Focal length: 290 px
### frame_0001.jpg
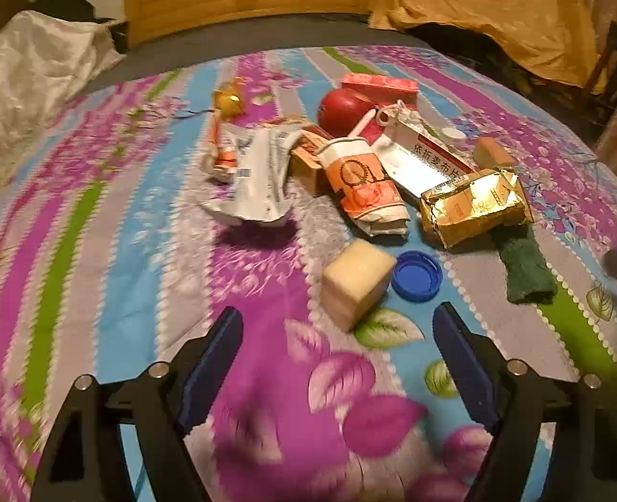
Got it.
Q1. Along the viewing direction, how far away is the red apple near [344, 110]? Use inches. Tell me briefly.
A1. Roughly 12.6 inches.

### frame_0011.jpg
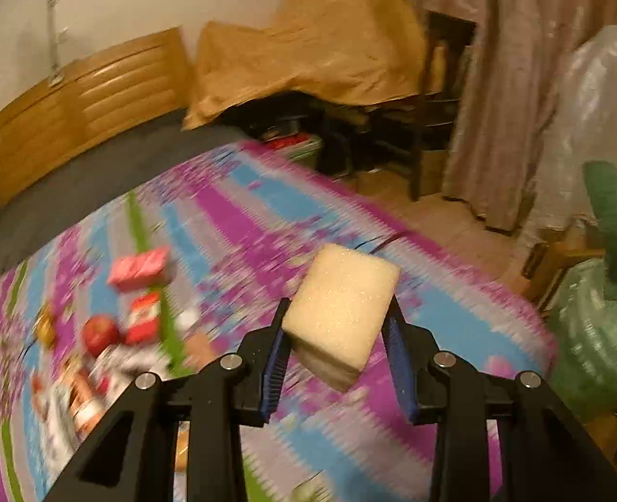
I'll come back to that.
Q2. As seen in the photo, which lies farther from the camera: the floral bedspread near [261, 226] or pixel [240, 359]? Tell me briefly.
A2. The more distant is the floral bedspread near [261, 226].

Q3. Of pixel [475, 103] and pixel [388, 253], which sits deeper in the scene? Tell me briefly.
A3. That would be pixel [475, 103].

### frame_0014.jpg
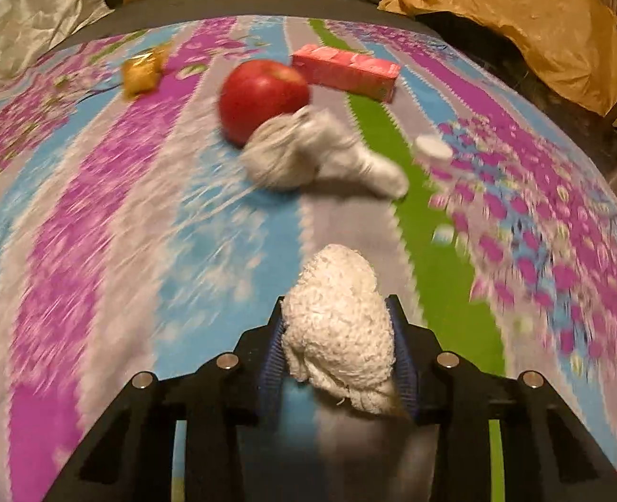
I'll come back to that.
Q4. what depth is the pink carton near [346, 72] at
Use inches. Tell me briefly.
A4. Roughly 11.6 inches from the viewpoint.

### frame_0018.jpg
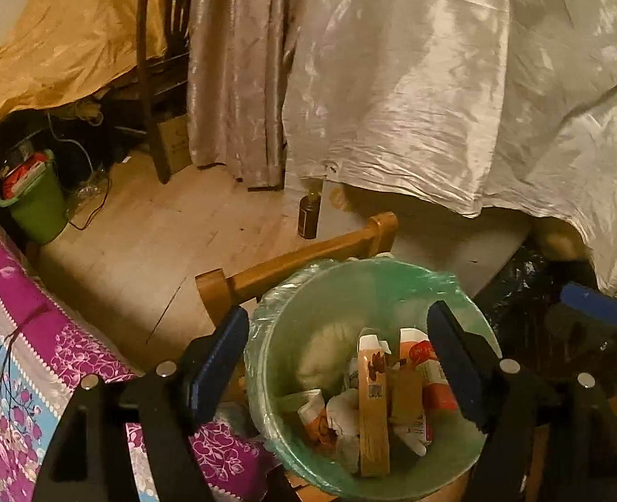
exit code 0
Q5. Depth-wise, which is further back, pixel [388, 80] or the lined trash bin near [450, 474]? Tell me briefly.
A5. Probably pixel [388, 80].

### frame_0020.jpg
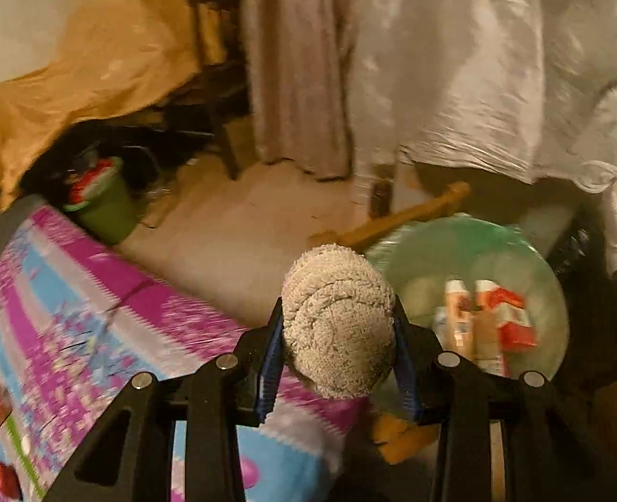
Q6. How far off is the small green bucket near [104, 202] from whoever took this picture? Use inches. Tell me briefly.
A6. That's 41.0 inches.

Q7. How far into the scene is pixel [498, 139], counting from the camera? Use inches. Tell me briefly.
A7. 13.9 inches.

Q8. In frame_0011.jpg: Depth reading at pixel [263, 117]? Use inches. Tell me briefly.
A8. Maybe 53.1 inches.

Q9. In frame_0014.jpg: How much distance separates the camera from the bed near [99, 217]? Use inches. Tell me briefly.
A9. About 6.4 inches from the camera.

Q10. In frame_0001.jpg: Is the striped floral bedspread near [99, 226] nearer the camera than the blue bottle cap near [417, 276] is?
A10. No.

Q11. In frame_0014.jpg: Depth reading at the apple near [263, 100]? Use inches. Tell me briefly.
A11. 7.5 inches from the camera.

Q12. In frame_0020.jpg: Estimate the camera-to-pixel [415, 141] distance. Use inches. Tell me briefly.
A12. 20.0 inches or so.

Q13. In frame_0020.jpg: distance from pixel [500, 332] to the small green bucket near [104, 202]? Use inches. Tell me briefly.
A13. Roughly 55.1 inches in a straight line.

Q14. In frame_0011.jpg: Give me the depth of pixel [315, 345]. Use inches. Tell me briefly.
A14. The depth is 3.6 inches.

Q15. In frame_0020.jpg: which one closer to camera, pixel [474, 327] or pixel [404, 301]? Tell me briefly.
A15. Pixel [474, 327].

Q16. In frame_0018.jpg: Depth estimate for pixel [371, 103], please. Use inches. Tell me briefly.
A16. I'd say 15.1 inches.

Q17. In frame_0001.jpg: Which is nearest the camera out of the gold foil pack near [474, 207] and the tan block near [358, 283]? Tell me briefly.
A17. Pretty sure it's the tan block.

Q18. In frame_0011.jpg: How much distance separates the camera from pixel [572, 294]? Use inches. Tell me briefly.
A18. Pixel [572, 294] sits about 13.3 inches away.

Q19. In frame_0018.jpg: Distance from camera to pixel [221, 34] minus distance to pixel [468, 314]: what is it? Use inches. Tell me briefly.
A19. by 22.3 inches

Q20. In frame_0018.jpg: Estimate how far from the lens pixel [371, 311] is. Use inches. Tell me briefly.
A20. It's about 14.2 inches away.

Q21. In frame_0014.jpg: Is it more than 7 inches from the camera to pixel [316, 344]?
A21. No.

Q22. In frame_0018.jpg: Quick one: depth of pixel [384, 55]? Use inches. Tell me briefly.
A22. Close to 13.7 inches.

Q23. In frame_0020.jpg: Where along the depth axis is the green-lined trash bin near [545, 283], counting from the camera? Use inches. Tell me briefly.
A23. That's 11.4 inches.

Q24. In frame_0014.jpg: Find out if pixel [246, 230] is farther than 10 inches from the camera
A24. No.

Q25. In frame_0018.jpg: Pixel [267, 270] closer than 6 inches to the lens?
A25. No.

